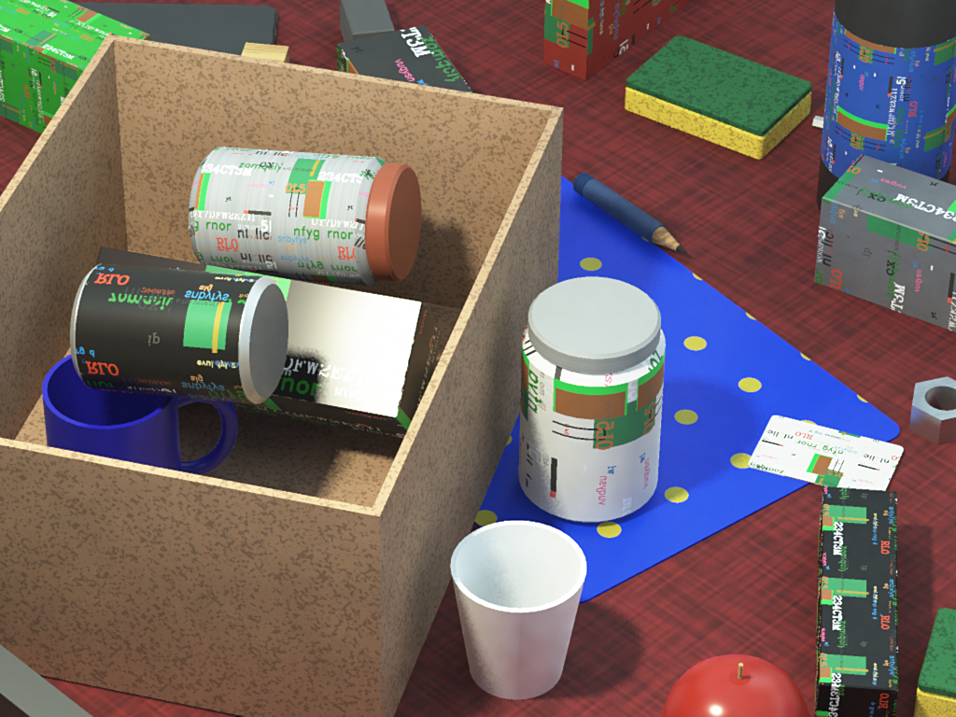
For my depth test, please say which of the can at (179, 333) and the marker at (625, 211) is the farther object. The marker.
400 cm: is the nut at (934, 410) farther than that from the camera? No.
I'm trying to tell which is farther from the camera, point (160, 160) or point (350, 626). Point (160, 160).
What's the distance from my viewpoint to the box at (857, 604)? About 189 cm.
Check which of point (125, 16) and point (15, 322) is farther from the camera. Point (125, 16).
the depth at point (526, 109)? About 205 cm.
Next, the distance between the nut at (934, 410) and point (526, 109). About 32 cm.
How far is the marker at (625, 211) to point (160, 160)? About 32 cm.
